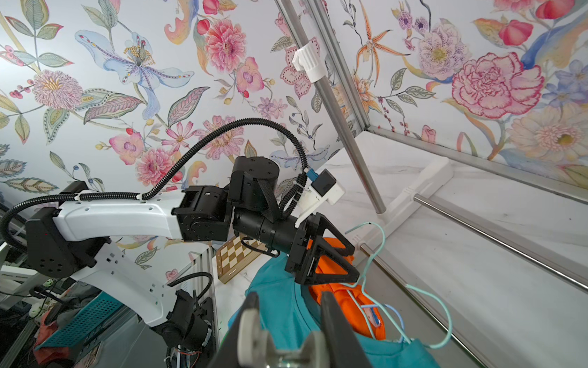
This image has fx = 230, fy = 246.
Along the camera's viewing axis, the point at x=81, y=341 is 91.6 cm out.
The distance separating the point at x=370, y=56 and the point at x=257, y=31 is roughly 34.8 cm.
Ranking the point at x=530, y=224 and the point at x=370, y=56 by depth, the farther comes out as the point at x=370, y=56.
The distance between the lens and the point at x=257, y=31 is 69.5 cm.
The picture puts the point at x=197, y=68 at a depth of 67.6 cm.
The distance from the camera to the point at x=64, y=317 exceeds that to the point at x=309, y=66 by 49.0 cm.
